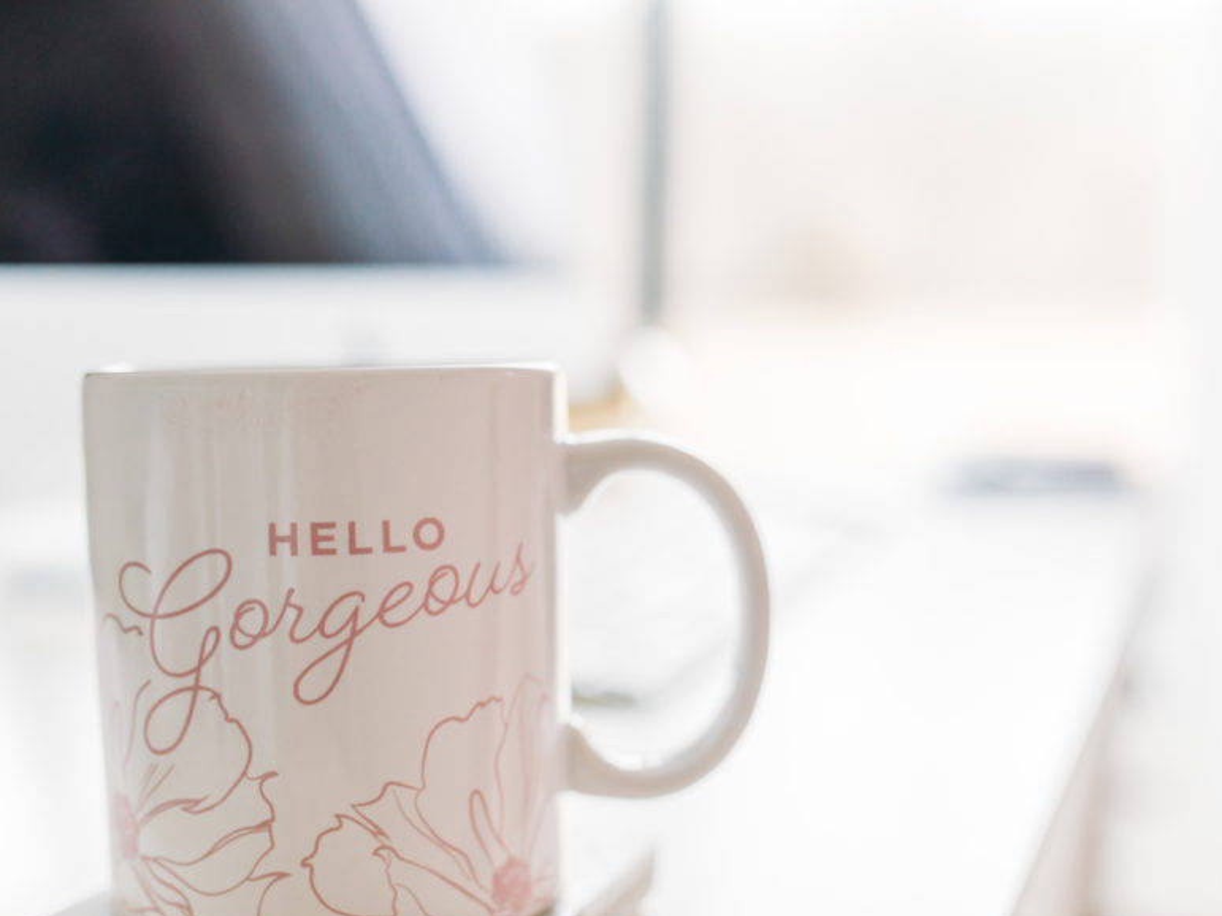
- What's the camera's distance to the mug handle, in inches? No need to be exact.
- 14 inches
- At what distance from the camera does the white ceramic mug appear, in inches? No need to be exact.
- 12 inches
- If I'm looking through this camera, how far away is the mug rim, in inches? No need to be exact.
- 12 inches
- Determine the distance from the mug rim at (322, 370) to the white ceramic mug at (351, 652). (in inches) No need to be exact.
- 2 inches
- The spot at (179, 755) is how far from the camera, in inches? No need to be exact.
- 12 inches
